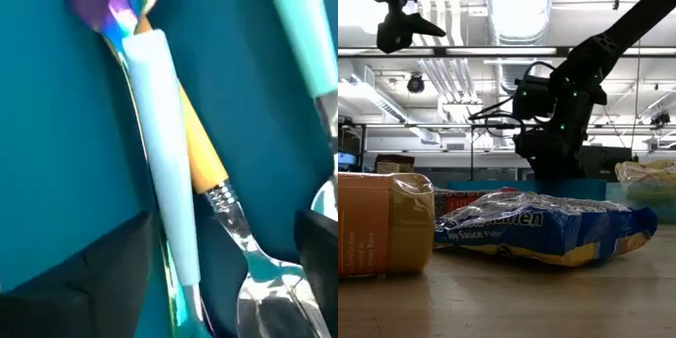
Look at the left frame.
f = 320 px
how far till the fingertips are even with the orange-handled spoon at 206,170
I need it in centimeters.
I'd say 1.1 cm.

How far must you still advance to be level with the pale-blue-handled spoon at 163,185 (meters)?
0.005 m ahead.

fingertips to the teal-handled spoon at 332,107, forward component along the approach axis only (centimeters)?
1.2 cm.

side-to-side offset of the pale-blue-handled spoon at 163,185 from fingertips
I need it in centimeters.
2.4 cm to the left, approximately.

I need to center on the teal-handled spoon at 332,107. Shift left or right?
Right, I think.

